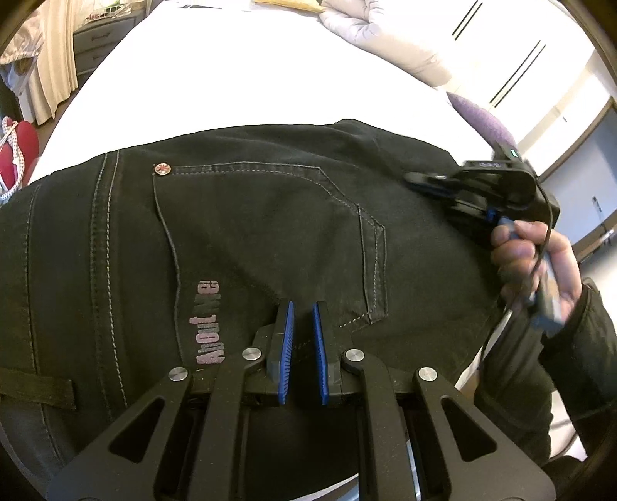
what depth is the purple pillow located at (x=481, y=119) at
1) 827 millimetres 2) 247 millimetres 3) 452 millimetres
1)

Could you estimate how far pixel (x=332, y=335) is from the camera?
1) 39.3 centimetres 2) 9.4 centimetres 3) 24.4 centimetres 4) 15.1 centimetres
2)

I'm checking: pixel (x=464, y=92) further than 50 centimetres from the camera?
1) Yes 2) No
1)

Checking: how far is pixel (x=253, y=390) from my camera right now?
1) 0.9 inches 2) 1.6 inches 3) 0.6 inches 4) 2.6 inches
4)

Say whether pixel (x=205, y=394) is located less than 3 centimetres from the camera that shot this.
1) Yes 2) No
2)

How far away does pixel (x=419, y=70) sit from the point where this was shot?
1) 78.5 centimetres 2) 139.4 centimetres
1)

